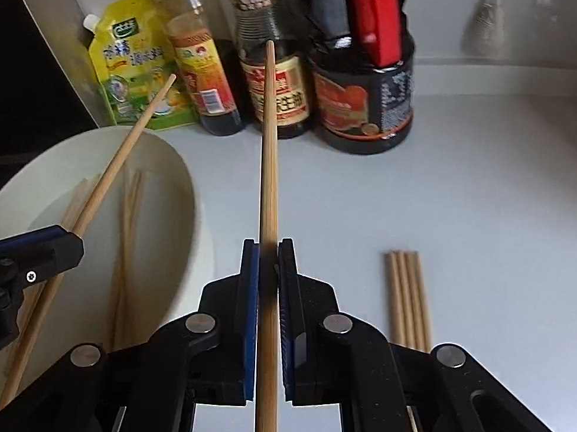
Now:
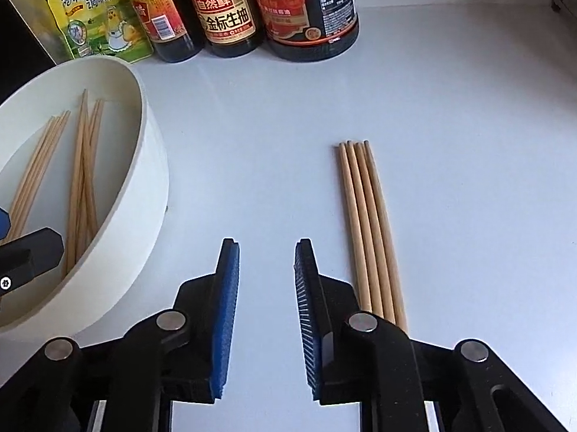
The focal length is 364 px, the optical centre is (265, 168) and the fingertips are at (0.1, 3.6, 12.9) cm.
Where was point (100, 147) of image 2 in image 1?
[143, 224]
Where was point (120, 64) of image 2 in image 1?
[167, 143]
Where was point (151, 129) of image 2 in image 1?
[204, 226]
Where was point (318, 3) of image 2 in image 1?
[379, 100]
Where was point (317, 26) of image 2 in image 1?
[375, 122]
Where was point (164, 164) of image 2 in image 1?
[210, 257]
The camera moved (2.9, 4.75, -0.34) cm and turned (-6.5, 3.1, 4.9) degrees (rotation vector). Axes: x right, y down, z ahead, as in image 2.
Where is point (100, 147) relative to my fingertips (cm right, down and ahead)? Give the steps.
In image 1: (143, 224)
Lens distortion: too large to triangulate
Depth ~ 32.9 cm
Right of the camera ~ -16.1 cm
Down from the camera ~ -2.0 cm
From the fingertips = (right, down, depth) - fingertips = (-16.1, -2.0, 32.9) - (0.1, 3.6, 12.9) = (-16.2, -5.6, 20.0) cm
Between the fingers? no
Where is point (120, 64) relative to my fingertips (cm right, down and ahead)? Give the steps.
In image 1: (167, 143)
Lens distortion: too large to triangulate
Depth ~ 30.2 cm
Right of the camera ~ -13.1 cm
Down from the camera ~ -9.4 cm
From the fingertips = (right, down, depth) - fingertips = (-13.1, -9.4, 30.2) - (0.1, 3.6, 12.9) = (-13.2, -13.0, 17.3) cm
Between the fingers? no
